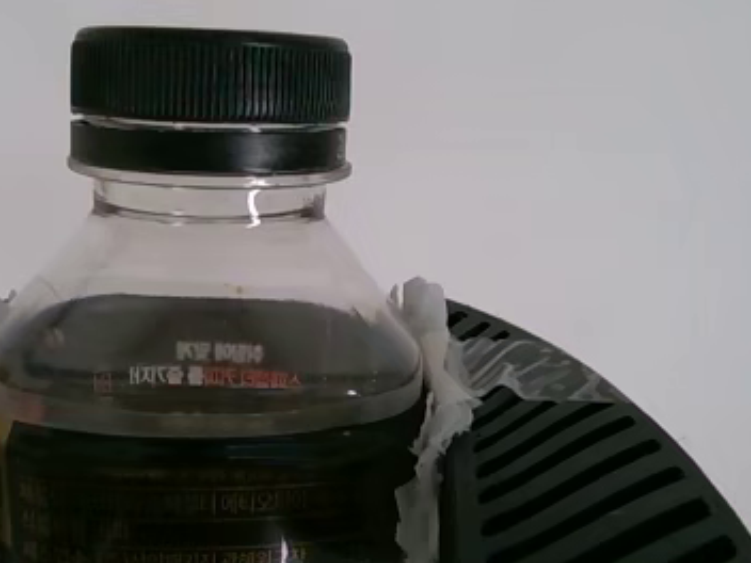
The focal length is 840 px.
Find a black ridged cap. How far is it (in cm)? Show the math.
Pixel: (137, 73)
Edge pixels: (207, 174), (212, 31)
Size in pixels = sqrt((212 - 207)**2 + (174 - 31)**2) = 143 px
Real size ~ 1.6 cm
Distance = focal length * real size / size in pixels = 840 * 1.6 / 143 = 9.4 cm
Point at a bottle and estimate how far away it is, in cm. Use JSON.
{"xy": [199, 410], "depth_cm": 9.0}
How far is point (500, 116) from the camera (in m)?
0.503
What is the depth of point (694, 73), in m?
0.472
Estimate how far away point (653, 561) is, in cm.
7.7
